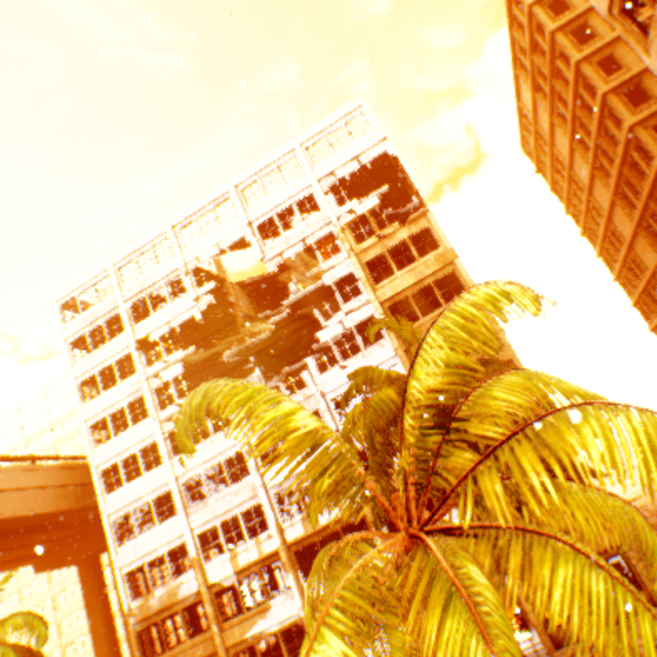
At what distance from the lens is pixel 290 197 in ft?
108

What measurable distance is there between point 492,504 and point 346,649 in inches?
66.4

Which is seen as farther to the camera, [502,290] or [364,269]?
[364,269]

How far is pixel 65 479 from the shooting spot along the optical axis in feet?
116

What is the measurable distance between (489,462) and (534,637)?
74.9 feet

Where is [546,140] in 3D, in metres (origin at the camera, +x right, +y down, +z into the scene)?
(20.71, -17.88, 48.12)

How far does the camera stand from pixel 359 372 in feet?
58.7

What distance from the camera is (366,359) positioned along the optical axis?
28.7 meters

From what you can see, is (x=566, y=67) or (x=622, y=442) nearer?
(x=622, y=442)

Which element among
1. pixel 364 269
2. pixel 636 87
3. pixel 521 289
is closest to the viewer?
pixel 521 289

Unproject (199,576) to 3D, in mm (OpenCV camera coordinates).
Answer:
(-6718, 13017, 29873)

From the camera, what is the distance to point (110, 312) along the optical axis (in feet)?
119

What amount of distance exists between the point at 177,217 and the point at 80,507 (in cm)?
1947

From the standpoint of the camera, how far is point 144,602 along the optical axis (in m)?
31.0

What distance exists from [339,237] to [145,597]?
2257cm

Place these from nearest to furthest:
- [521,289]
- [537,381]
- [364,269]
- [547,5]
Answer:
[521,289] → [537,381] → [364,269] → [547,5]

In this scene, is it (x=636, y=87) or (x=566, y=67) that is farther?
(x=566, y=67)

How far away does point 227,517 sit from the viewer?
30139mm

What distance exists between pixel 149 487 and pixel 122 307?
1153 centimetres

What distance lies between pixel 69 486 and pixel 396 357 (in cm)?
2264

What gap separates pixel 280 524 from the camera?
2889 centimetres

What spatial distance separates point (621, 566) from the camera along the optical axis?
28.8 metres

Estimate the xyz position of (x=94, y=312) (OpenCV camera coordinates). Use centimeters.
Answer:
(-1541, -120, 3678)
